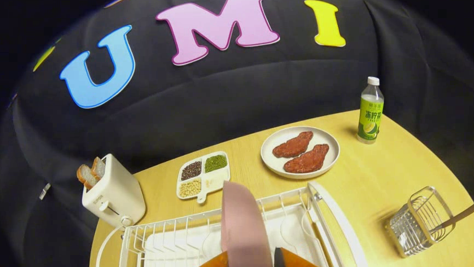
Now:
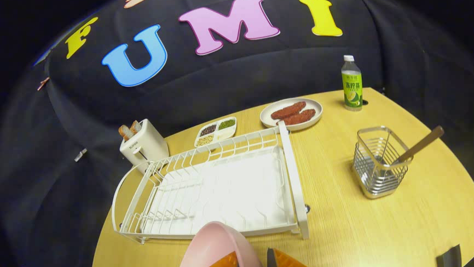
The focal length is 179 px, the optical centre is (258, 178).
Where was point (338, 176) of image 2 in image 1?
[372, 237]
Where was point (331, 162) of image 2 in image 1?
[362, 220]
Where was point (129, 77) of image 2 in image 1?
[88, 95]
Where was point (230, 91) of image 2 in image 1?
[214, 114]
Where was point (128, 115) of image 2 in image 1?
[89, 143]
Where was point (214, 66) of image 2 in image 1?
[195, 80]
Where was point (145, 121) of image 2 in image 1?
[109, 158]
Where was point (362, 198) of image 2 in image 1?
[397, 258]
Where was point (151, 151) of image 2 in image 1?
[121, 203]
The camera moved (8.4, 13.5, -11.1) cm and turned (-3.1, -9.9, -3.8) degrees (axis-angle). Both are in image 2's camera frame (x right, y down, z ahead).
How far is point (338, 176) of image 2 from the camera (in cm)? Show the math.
Match in image 1: (372, 237)
Lens distortion: too large to triangulate
Depth by eye ~ 33.8 cm
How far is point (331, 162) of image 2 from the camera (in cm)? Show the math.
Match in image 1: (362, 220)
Lens distortion: too large to triangulate
Depth by eye ~ 37.0 cm
